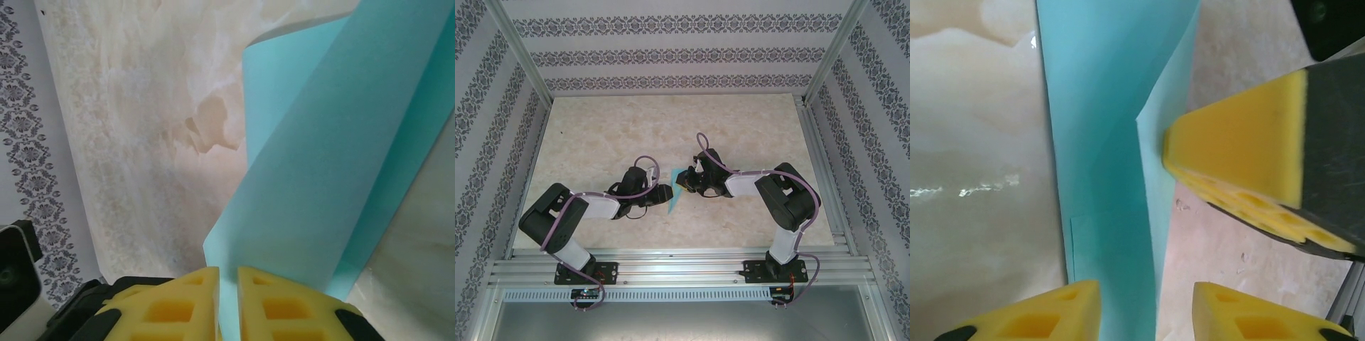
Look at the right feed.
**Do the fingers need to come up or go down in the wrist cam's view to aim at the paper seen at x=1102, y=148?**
up

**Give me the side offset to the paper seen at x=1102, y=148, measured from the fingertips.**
0.7 inches to the left

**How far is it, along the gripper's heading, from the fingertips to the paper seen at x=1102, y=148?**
around 1.9 inches

